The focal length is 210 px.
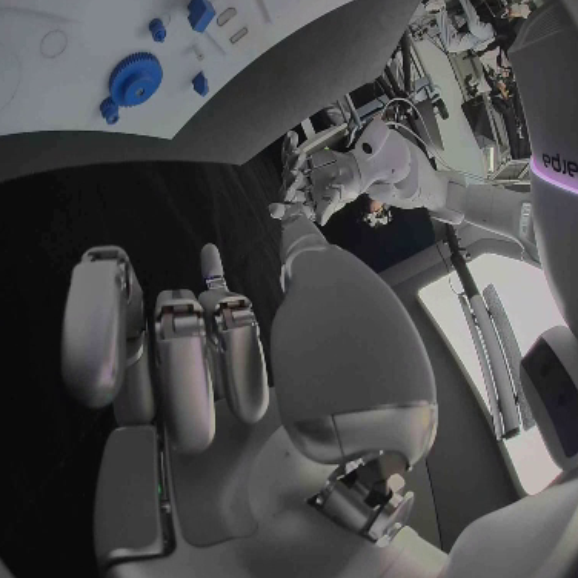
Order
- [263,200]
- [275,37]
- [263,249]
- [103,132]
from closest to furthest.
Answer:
1. [103,132]
2. [275,37]
3. [263,249]
4. [263,200]

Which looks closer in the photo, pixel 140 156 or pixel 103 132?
pixel 103 132

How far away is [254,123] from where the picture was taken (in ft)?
1.503

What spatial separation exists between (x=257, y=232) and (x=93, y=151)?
50.78 inches

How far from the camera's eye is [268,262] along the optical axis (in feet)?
4.957

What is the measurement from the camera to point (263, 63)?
25.7cm

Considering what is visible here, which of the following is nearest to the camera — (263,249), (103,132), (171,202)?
(103,132)

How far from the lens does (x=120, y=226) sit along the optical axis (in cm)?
43.6

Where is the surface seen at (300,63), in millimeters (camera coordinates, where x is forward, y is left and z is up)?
(307, -31, 348)

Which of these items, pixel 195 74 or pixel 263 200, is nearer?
pixel 195 74

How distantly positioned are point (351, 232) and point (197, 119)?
2.946m

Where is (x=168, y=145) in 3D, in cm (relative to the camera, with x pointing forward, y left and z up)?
(30.9, 22.6, 21.7)

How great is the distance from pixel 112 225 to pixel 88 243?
3.52 inches

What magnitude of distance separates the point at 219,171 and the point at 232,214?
23.4 centimetres

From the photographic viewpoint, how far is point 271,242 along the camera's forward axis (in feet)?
5.615

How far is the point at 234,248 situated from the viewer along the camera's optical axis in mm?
1060

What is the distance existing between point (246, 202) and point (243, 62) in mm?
1232

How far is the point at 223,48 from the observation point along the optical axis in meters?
0.174

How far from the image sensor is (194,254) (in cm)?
73.5

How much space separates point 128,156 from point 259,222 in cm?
132.3

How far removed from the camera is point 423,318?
6.233 ft

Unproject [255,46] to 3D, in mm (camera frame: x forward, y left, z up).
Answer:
(204, 39, 267)

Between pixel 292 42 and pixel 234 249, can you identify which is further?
pixel 234 249
